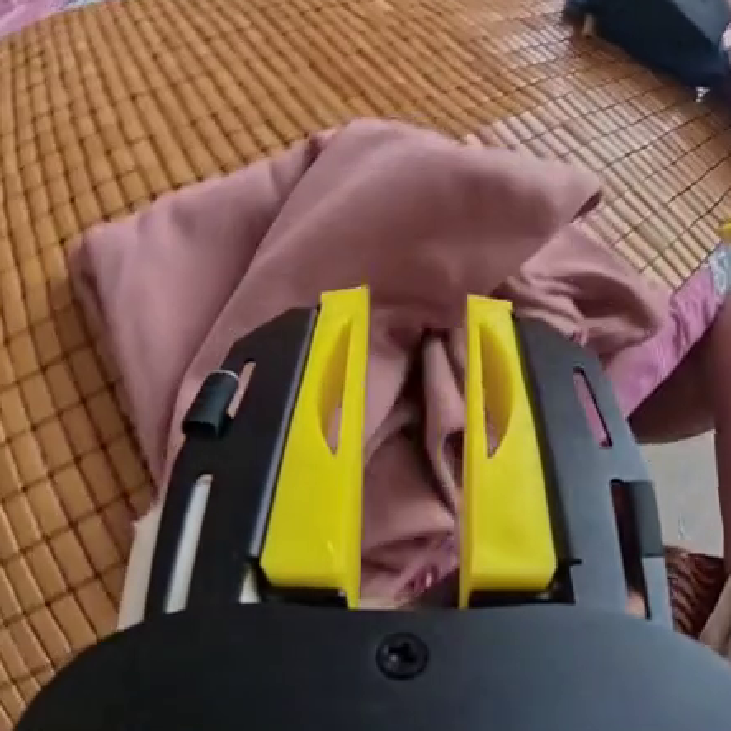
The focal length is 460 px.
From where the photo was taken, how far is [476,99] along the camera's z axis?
2.075 ft

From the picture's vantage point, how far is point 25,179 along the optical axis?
1.641 ft

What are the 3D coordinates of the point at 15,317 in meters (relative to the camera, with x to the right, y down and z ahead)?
(-0.387, -0.037, 0.434)

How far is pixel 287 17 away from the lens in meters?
0.68

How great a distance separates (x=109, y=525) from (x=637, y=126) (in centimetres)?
95.1

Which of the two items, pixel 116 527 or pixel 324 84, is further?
pixel 324 84

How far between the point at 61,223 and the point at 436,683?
0.61m

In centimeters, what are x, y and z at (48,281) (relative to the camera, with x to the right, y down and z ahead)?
(-35.8, -8.0, 45.3)

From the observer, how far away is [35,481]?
381mm

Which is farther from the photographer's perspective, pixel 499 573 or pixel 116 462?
pixel 116 462

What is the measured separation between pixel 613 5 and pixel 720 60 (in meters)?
0.26

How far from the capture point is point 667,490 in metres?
1.09

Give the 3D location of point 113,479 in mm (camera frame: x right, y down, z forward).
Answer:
(-231, 109, 393)

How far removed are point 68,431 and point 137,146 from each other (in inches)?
14.72

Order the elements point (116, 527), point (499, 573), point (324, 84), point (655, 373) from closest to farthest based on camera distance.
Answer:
point (499, 573), point (116, 527), point (655, 373), point (324, 84)

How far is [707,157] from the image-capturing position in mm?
653

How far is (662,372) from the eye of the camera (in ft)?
1.66

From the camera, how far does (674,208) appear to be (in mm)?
588

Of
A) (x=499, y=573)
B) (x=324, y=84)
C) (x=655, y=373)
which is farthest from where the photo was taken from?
(x=324, y=84)

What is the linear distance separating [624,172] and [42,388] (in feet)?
2.69

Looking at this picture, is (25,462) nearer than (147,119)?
Yes

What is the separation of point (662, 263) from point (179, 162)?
661 millimetres

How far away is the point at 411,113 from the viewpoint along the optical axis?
605 millimetres
